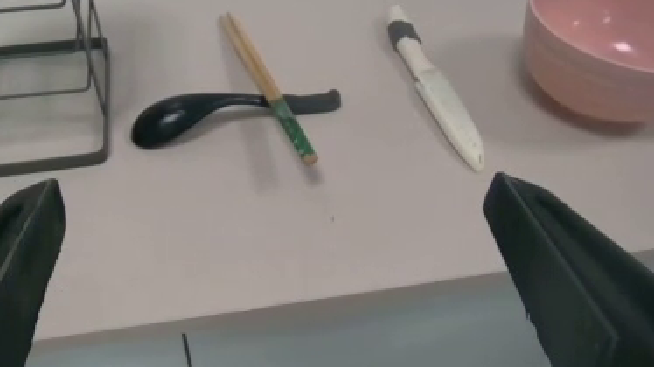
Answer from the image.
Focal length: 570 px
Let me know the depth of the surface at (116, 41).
49.1 cm.
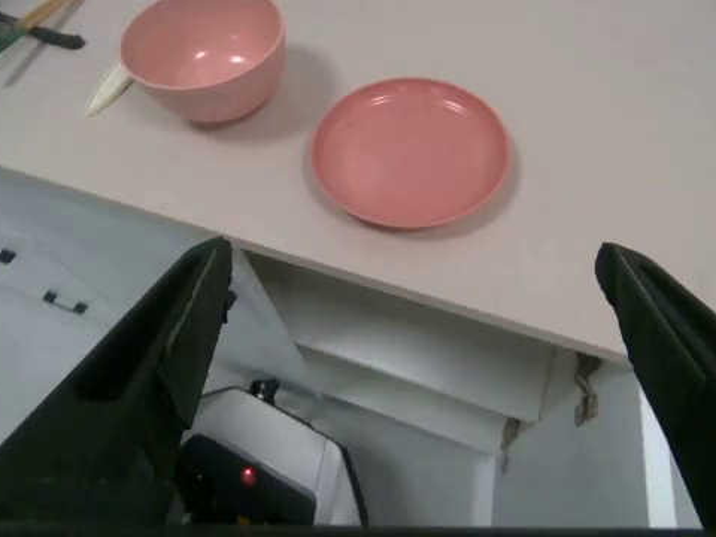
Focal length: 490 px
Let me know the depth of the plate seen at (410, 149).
44.7 cm.
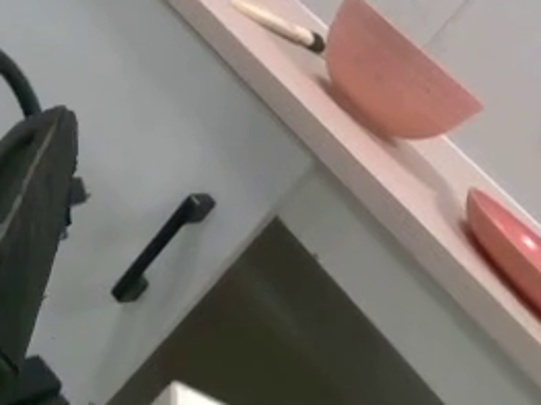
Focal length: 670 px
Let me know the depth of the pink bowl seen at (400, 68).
48.2 cm.
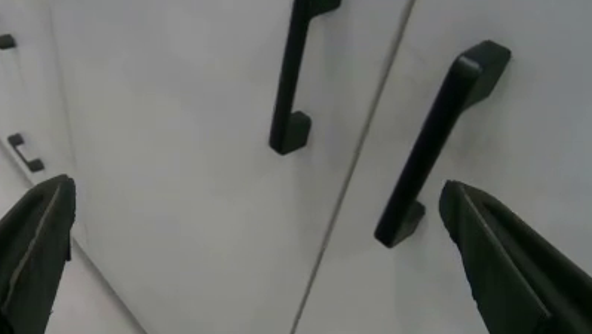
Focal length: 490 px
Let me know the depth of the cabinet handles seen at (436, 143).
19.8 cm.
